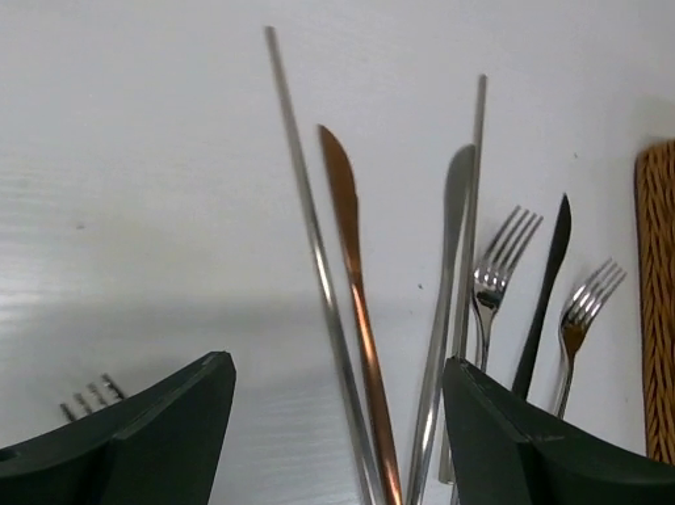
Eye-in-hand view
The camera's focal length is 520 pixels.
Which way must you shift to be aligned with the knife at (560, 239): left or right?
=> right
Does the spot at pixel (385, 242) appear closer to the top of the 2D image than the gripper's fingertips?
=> yes
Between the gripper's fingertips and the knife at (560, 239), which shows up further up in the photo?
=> the knife at (560, 239)
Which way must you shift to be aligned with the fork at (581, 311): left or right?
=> right
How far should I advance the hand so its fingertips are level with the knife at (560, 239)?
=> about 6.5 inches
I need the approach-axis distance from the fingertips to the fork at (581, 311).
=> about 5.1 inches
